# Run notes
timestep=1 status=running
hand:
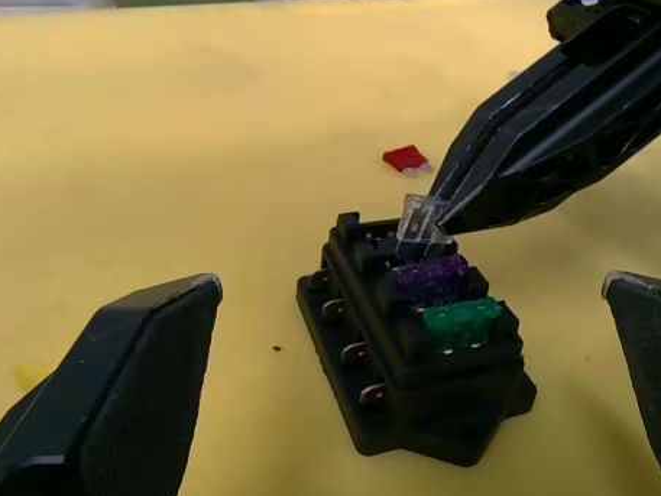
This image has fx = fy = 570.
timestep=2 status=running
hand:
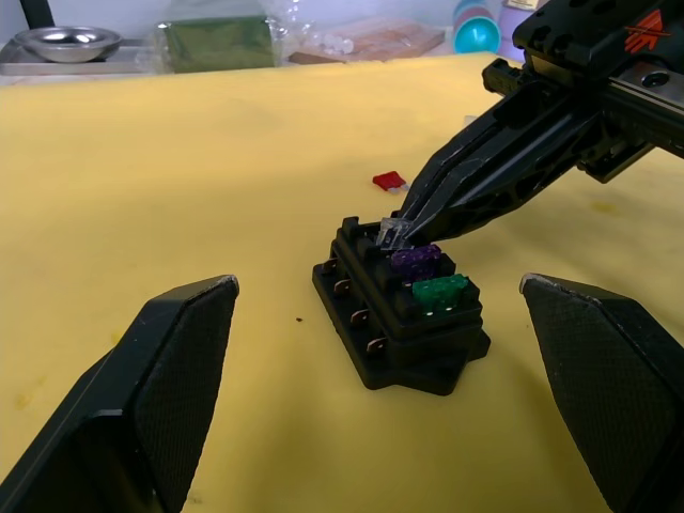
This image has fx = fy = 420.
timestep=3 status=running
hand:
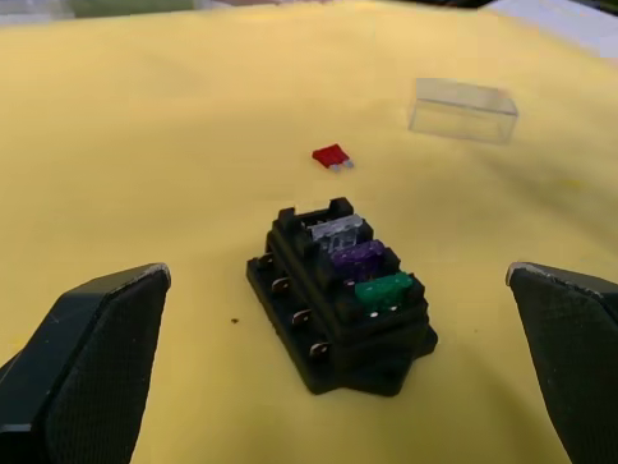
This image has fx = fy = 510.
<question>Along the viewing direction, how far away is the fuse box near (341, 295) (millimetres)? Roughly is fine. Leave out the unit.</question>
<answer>167</answer>
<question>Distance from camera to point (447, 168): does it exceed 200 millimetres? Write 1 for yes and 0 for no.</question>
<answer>1</answer>
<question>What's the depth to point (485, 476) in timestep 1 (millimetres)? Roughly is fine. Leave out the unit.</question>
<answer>144</answer>
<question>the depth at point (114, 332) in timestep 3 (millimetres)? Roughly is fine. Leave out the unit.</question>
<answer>72</answer>
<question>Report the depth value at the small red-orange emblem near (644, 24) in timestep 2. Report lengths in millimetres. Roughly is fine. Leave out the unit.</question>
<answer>124</answer>
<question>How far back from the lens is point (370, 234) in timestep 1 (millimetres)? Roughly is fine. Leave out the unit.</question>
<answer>175</answer>
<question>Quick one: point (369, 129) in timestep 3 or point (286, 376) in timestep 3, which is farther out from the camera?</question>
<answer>point (369, 129) in timestep 3</answer>
